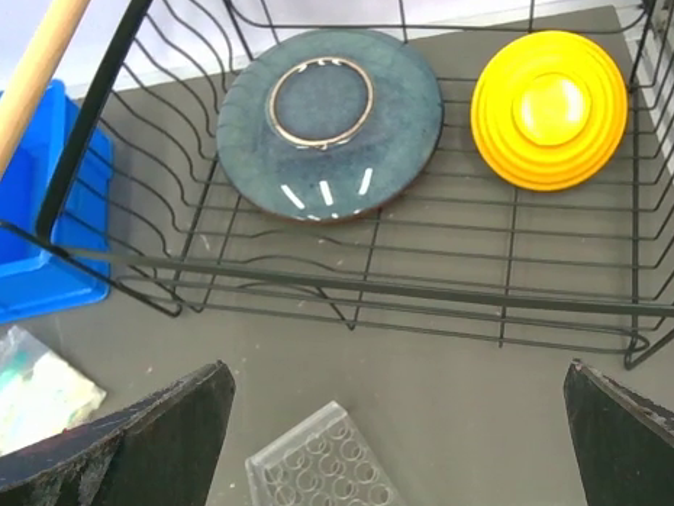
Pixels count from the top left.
To place the blue plastic bin at pixel (3, 279) at the rack at pixel (609, 264), which direction across the image would it travel, left or right? Answer in JSON. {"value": "right"}
would the gripper's fingertips end up beyond the blue plastic bin at pixel (3, 279) after going 100 mm forward? Answer in JSON. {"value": false}
